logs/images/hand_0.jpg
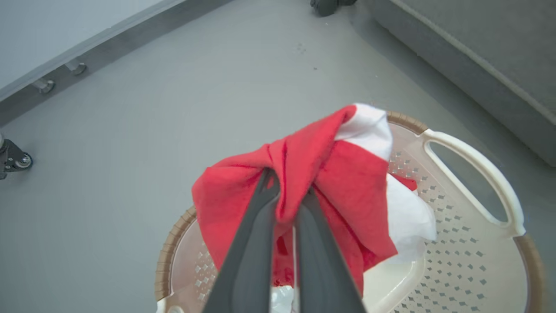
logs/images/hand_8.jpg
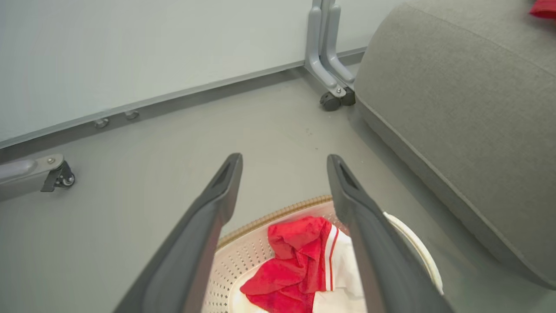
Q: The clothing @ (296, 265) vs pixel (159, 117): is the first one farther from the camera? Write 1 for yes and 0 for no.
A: 0
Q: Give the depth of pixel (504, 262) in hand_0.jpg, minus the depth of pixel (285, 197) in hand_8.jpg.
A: -30.9 centimeters
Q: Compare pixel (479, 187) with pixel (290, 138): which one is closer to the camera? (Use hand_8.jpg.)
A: pixel (479, 187)
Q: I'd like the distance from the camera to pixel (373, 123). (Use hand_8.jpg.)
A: 53.0 centimeters
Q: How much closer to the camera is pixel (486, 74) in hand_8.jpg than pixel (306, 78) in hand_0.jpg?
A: 15.3 centimeters
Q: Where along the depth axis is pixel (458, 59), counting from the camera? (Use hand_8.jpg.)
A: 32.2 centimeters
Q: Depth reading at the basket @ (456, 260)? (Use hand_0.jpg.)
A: 23.9 centimeters
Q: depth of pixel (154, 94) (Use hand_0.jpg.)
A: 47.0 centimeters
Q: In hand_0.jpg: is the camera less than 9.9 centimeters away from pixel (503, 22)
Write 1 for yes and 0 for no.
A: 0
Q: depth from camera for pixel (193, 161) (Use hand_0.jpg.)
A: 40.0 centimeters
